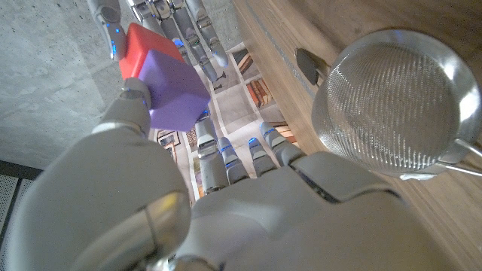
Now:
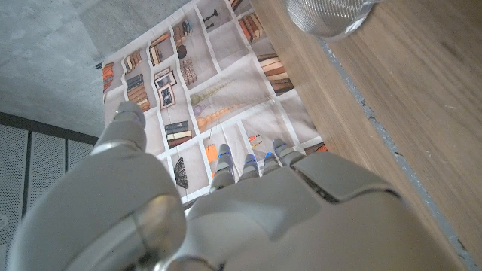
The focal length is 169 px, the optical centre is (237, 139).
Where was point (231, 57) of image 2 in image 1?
[239, 122]
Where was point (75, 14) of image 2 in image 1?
[88, 74]
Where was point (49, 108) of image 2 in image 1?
[46, 154]
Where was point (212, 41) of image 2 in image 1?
[220, 102]
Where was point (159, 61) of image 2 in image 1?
hidden
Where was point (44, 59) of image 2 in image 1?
[49, 111]
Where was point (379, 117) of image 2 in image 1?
out of view
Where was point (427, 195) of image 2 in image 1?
out of view
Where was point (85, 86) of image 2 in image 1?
[87, 135]
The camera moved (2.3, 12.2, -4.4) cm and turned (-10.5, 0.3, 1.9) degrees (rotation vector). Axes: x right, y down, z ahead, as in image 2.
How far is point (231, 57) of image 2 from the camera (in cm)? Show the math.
Same point in image 1: (239, 122)
Lens distortion: small, but non-square pixels can throw off triangulation
Depth by eye ≈ 68.4 cm
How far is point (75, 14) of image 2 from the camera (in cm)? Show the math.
Same point in image 1: (88, 74)
Lens distortion: small, but non-square pixels can throw off triangulation
Depth by eye ≈ 75.1 cm
